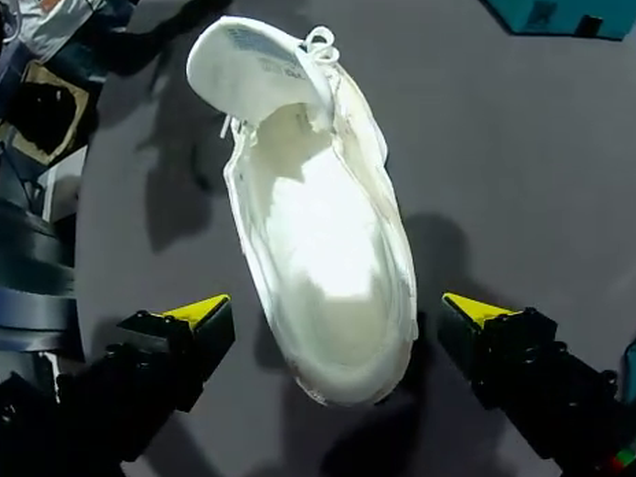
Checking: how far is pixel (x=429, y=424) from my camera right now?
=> 193 millimetres.
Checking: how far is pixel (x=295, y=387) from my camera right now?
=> 219 millimetres.
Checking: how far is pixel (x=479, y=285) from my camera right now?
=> 205 millimetres.
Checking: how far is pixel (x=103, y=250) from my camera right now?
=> 278 millimetres.
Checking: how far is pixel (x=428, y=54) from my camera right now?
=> 247 millimetres.
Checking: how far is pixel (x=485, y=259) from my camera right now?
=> 207 millimetres.
